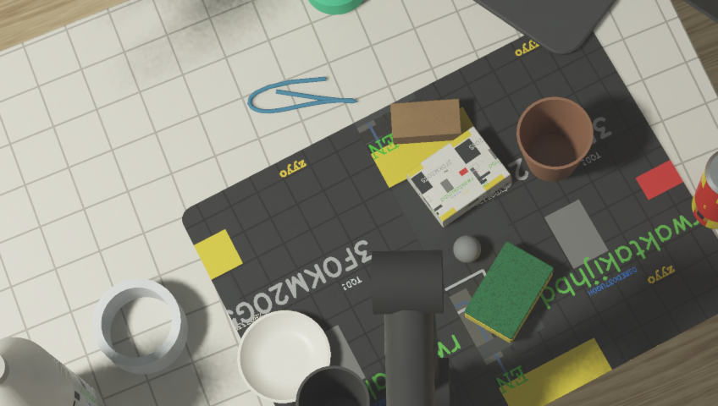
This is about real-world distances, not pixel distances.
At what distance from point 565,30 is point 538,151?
14.3 cm

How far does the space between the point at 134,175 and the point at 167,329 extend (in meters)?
0.181

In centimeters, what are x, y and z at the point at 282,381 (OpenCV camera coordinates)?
(-8.2, 19.2, 192.7)

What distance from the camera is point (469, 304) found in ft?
6.270

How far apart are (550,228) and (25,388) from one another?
0.606 meters

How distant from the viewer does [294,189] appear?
1988mm

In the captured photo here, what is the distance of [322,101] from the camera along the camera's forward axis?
2.010 m

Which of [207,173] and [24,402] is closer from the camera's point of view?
[24,402]

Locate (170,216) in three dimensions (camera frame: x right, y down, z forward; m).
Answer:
(-0.208, 0.015, 1.992)

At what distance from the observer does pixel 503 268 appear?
1.919 m

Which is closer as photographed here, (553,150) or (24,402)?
(24,402)

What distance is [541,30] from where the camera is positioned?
2.007 m

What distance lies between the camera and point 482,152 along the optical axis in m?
1.956

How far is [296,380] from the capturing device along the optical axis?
6.321 feet

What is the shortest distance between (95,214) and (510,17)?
51.3cm

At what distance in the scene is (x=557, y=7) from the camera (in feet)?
6.605

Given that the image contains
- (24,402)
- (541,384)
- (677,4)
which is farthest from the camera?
(677,4)
